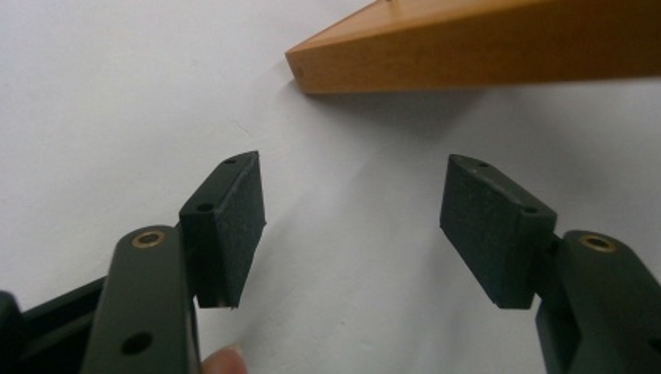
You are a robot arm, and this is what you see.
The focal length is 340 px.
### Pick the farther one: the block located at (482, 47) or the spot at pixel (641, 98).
the spot at pixel (641, 98)

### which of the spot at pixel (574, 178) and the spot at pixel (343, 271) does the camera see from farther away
the spot at pixel (574, 178)

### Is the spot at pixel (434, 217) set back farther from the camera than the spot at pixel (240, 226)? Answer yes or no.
yes

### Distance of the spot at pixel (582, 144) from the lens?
16.7 centimeters

